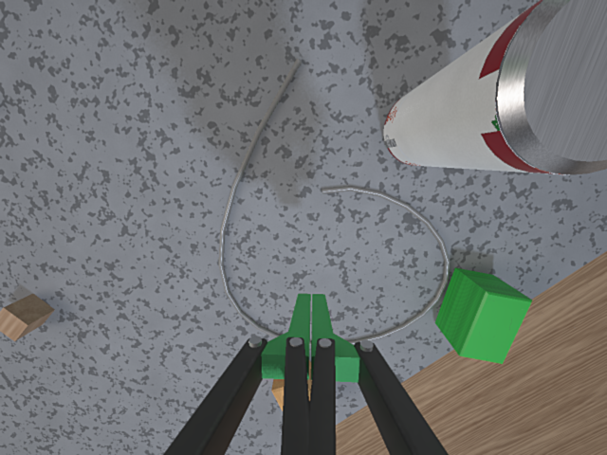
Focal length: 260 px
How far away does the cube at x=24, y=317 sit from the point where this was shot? 23 cm.
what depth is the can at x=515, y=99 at 7 cm.
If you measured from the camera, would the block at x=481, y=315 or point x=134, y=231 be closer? The block at x=481, y=315.
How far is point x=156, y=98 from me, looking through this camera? 20 cm.
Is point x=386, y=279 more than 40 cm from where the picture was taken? No.
